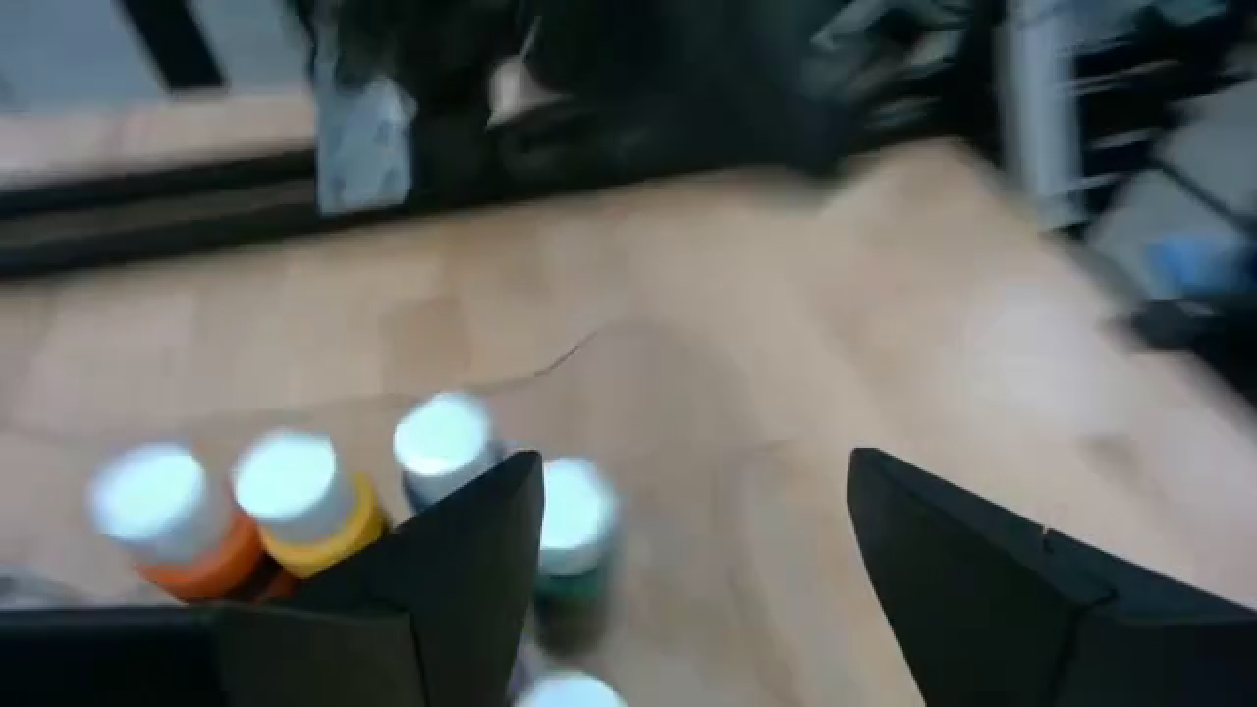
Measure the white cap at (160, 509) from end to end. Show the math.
Physical size ≈ 3.8 cm
Edge pixels: (114, 460), (203, 554)
Size in the image = sqrt((203 - 114)^2 + (554 - 460)^2) = 129 px
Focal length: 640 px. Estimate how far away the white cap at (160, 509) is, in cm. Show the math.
Depth = focal length * physical size / size in the image = 640 * 3.8 / 129 = 18.9 cm
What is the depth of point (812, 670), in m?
0.250
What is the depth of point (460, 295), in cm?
36.7
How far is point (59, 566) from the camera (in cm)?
26.3
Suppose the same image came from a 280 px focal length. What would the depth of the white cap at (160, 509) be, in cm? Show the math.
Depth = focal length * physical size / size in the image = 280 * 3.8 / 129 = 8.2 cm
